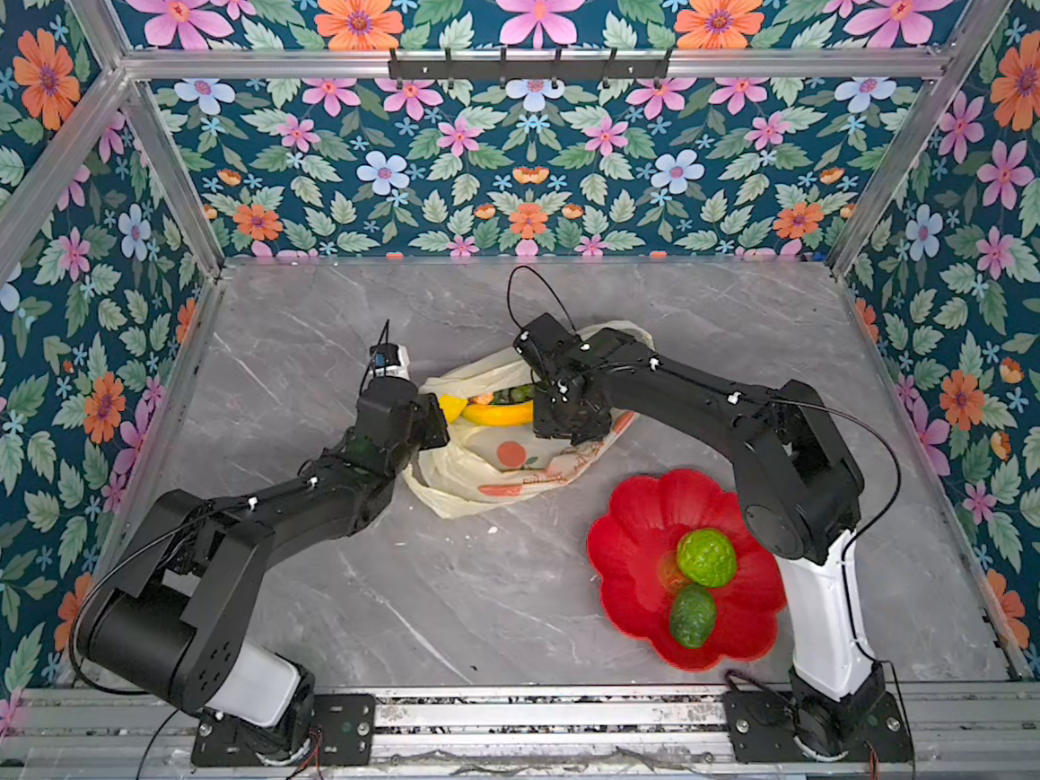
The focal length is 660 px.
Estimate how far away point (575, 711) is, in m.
0.780
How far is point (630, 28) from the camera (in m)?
0.927
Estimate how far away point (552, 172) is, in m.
1.119
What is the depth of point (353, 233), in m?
1.221
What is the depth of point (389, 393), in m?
0.724
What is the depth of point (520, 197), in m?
1.165
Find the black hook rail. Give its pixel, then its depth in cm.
(615, 66), 93.3 cm
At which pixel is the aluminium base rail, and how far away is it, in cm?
(640, 736), 75.4 cm
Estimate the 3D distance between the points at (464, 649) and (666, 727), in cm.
25.2
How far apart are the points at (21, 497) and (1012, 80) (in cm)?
136.9
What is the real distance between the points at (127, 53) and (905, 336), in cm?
128.2
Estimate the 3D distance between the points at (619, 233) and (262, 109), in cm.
65.0
